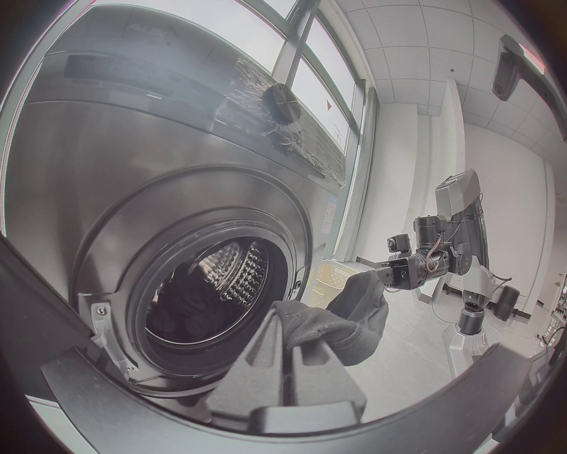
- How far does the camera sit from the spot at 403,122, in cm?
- Its depth is about 177 centimetres.
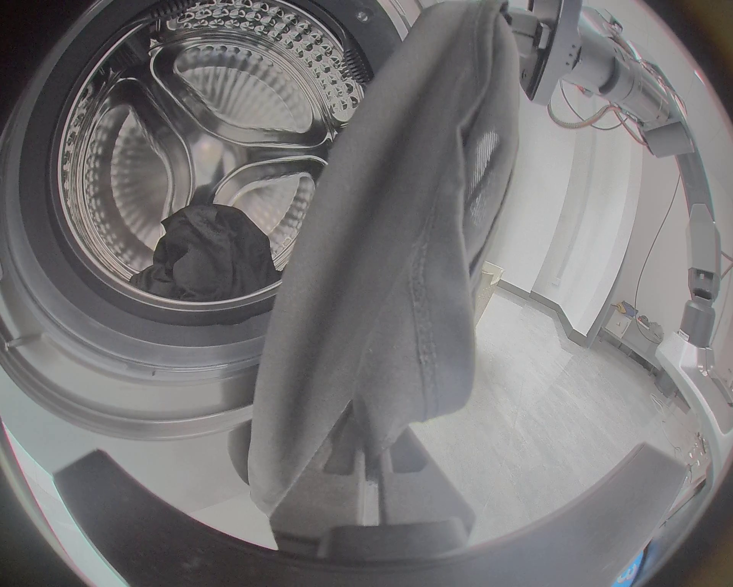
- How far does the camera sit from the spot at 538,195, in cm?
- Its depth is about 147 centimetres.
